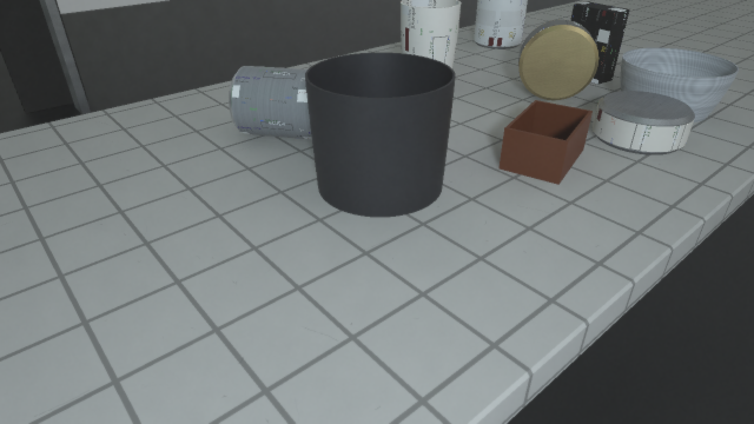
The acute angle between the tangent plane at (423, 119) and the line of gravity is 2°.
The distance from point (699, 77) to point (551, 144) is 12 inches.
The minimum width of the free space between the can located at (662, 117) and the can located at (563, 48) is 2 inches.
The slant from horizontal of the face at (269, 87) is 45°.
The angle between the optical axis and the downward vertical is 58°.
